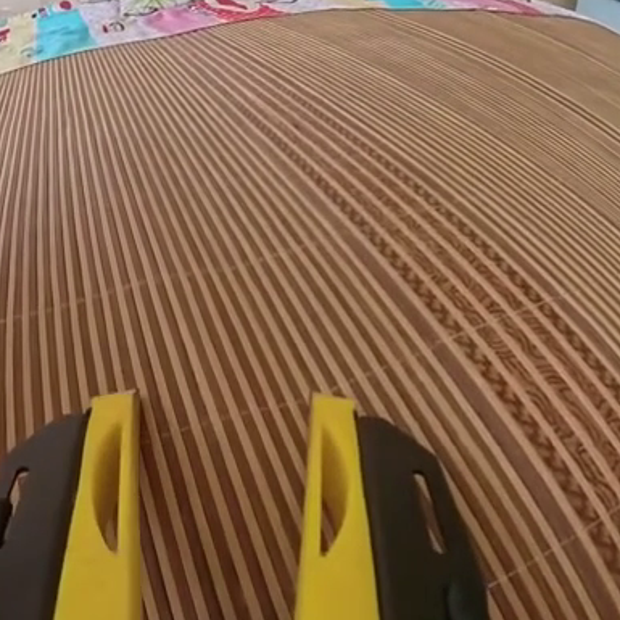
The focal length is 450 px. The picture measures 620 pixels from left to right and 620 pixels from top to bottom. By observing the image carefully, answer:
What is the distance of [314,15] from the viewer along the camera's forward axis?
2.407ft

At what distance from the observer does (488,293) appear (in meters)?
0.223

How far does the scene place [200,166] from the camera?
0.311m

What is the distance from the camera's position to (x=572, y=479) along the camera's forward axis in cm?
15.3

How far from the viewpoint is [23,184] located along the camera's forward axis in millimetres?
304

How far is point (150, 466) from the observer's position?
0.150 metres

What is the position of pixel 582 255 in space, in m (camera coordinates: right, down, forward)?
(0.164, -0.039, 0.254)

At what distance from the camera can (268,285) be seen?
221 mm

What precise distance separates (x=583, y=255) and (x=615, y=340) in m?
0.067

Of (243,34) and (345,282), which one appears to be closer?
(345,282)

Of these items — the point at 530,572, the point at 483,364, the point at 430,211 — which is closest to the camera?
the point at 530,572

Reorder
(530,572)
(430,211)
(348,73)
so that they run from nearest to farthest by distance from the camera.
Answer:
(530,572) < (430,211) < (348,73)

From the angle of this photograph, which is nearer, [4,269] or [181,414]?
[181,414]

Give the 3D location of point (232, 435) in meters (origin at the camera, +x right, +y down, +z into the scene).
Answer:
(-0.028, 0.046, 0.161)

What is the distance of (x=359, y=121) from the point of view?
375 millimetres

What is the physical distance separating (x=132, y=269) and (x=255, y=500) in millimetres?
145

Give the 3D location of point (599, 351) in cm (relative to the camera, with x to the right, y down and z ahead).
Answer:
(14.2, 1.3, 20.0)

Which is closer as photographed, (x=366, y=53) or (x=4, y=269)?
(x=4, y=269)

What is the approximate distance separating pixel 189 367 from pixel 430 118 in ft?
1.053

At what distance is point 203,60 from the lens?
20.84 inches

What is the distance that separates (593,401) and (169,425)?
0.180 m

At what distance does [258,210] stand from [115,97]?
30.5 centimetres
